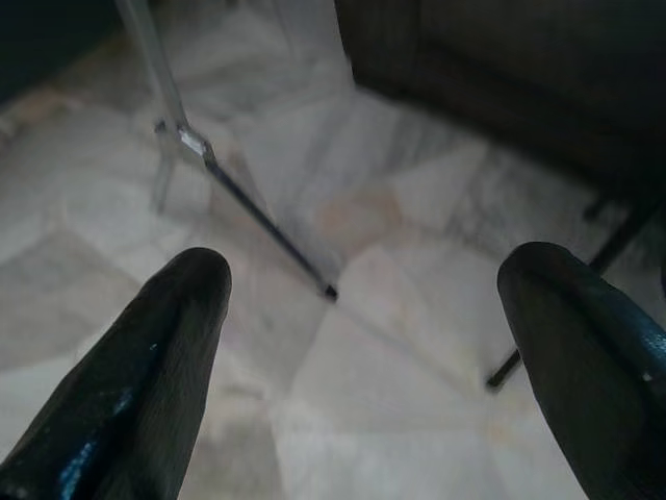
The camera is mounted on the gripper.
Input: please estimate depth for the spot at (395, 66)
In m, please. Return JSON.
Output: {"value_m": 0.81}
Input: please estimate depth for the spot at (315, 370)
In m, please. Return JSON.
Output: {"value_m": 0.68}
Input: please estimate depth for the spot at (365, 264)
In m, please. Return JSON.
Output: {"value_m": 0.76}
